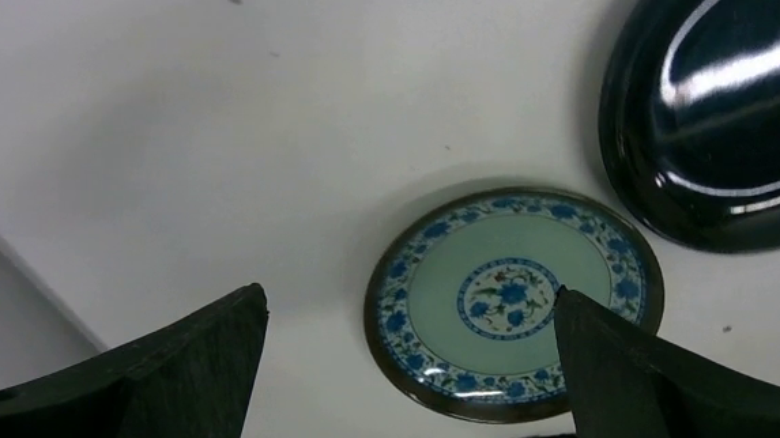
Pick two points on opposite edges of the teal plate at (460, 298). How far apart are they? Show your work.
Real span: about 14.6 cm
Opposite edges: (405, 393), (609, 211)
Span in pixels = sqrt((609 - 405)^2 + (393 - 211)^2) = 273 px
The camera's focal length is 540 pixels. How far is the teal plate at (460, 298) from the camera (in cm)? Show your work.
Depth = focal length * real span / span in pixels = 540 * 14.6 / 273 = 28.9 cm
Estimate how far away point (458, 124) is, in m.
0.235
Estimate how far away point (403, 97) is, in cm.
22.8
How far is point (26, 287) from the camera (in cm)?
27.7
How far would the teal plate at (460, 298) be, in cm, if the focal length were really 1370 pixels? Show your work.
Depth = focal length * real span / span in pixels = 1370 * 14.6 / 273 = 73.3 cm
